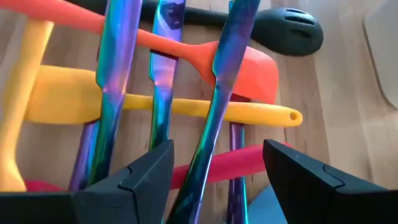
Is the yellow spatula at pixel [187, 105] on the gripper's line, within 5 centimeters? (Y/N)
Y.

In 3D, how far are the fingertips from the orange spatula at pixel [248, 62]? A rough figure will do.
7 centimeters.

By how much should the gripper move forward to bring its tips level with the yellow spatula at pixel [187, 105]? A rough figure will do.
4 centimeters.

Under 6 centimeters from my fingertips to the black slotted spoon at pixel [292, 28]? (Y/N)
N.

